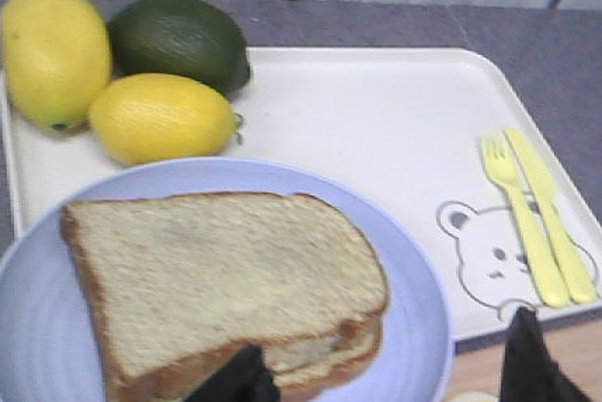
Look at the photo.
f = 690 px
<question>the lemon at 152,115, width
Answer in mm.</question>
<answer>Around 48 mm</answer>
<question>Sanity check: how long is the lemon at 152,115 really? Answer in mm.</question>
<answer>Around 78 mm</answer>
